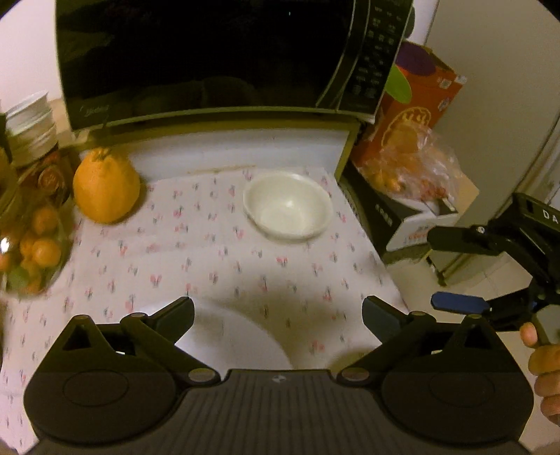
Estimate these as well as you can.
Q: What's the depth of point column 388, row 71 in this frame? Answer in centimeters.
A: 29.7
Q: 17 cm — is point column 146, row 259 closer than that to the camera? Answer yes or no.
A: No
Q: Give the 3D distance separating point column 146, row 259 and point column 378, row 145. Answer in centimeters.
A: 54.8
